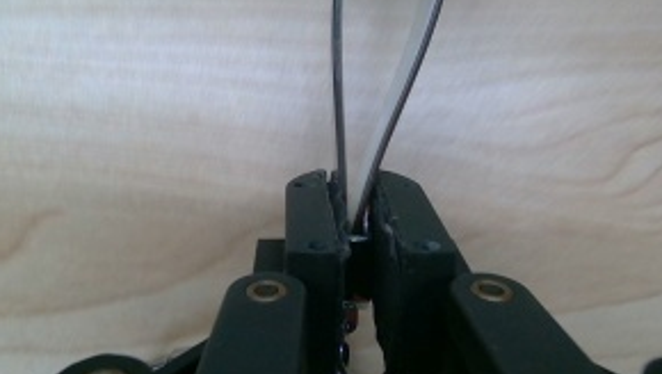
The estimated depth of the spot at pixel column 183, row 340 from the camera is 12 cm.
The straight-line distance between the spot at pixel column 510, row 220 and the spot at pixel column 633, row 297 is 4 cm.
Seen from the camera, the spot at pixel column 236, row 67 lies at a depth of 13 cm.
Comparing the spot at pixel column 370, row 188 and the spot at pixel column 510, row 220, the more distant object is the spot at pixel column 510, row 220.
In camera coordinates, the spot at pixel column 81, row 94 has a depth of 12 cm.
From the spot at pixel column 147, row 103 to the spot at pixel column 183, row 340 it is 6 cm.
The depth at the spot at pixel column 147, row 103 is 12 cm.
